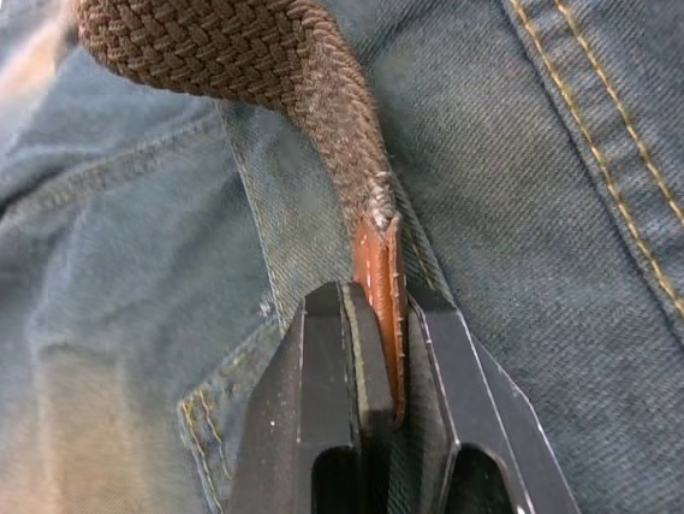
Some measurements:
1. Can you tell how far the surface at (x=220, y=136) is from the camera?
around 14.4 centimetres
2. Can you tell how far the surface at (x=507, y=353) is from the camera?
around 8.8 centimetres
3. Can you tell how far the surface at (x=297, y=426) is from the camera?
around 5.7 centimetres
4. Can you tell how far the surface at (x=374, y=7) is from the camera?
around 11.9 centimetres
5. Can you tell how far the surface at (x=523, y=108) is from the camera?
around 9.6 centimetres
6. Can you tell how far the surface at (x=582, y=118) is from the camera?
around 8.9 centimetres
